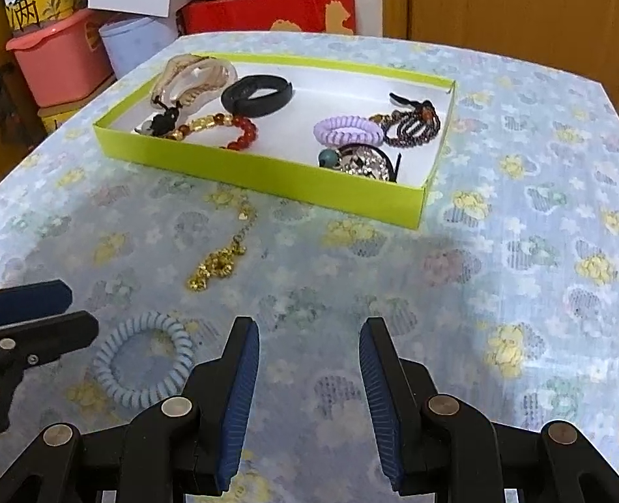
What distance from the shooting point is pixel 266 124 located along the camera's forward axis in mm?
323

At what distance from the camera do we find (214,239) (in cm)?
24.3

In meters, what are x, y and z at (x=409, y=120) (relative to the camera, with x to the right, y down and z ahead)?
(0.080, -0.104, 0.302)

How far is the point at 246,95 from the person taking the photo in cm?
35.4

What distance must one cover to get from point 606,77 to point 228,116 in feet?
4.239

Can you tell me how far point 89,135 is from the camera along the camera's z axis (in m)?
0.352

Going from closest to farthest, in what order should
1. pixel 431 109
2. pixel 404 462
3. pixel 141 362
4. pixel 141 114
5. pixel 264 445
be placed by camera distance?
1. pixel 404 462
2. pixel 264 445
3. pixel 141 362
4. pixel 431 109
5. pixel 141 114

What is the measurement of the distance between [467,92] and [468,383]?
287 mm

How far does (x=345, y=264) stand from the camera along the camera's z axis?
22.4 centimetres

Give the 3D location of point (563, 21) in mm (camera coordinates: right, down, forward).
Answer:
(735, -647, 835)

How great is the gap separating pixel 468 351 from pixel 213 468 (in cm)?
15.0

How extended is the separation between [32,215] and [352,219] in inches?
10.22

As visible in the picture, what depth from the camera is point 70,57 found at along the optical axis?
72.5cm

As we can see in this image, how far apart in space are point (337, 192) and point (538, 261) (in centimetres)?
13.0

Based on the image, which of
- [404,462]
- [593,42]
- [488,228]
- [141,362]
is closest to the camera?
[404,462]

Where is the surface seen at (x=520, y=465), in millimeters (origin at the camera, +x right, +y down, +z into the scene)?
(43, 44, 65)

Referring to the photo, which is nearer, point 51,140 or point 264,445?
point 264,445

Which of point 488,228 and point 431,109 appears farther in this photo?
point 431,109

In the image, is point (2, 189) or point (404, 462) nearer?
point (404, 462)

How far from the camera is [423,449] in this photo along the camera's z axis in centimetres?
7.1

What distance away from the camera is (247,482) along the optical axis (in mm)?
150

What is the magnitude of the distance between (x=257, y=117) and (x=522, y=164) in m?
0.222

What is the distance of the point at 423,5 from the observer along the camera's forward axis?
2.835 ft
